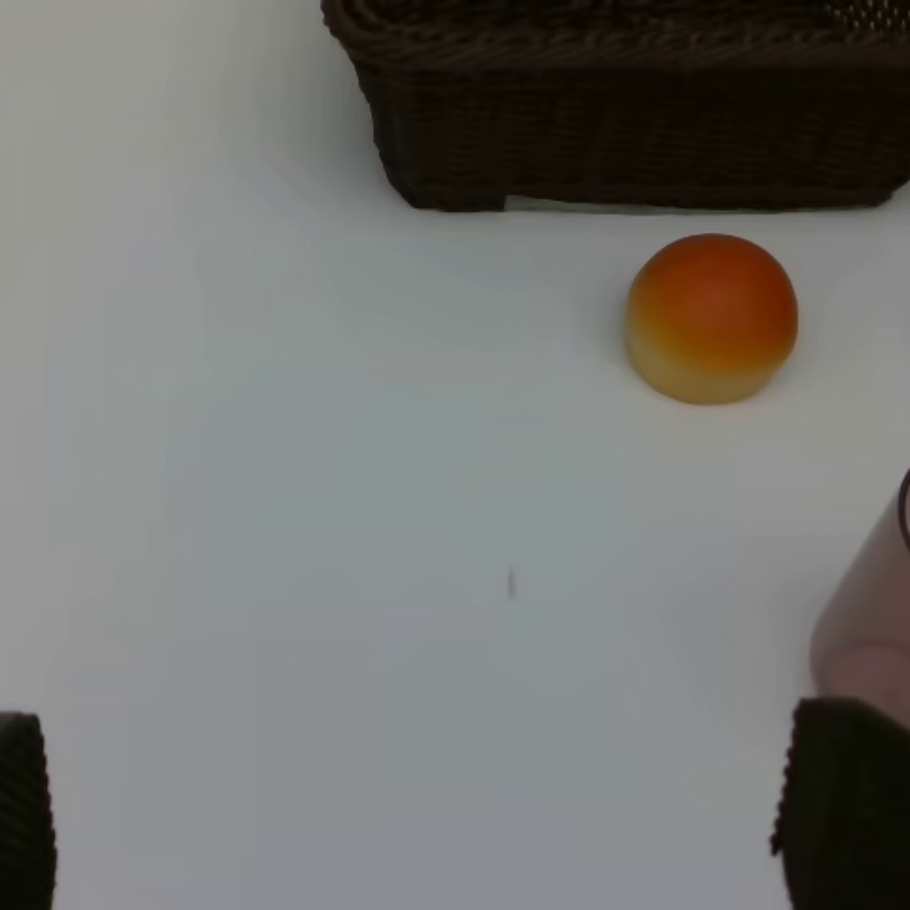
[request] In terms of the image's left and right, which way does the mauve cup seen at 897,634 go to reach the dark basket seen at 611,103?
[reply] left
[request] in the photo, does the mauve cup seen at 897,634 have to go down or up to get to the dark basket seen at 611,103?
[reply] up
